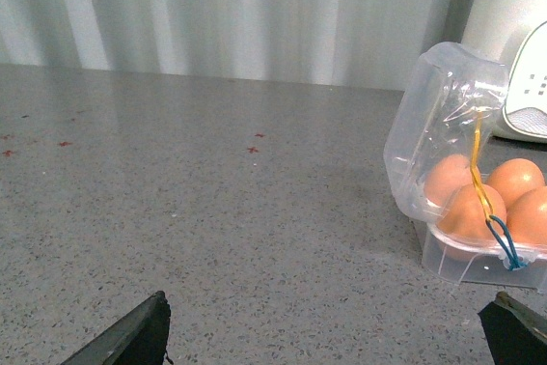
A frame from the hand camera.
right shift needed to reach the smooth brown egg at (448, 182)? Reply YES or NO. YES
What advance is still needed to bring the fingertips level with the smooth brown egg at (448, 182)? about 6.2 inches
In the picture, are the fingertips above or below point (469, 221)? below
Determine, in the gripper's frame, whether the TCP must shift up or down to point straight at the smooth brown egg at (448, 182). down
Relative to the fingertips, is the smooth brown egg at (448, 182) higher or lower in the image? higher
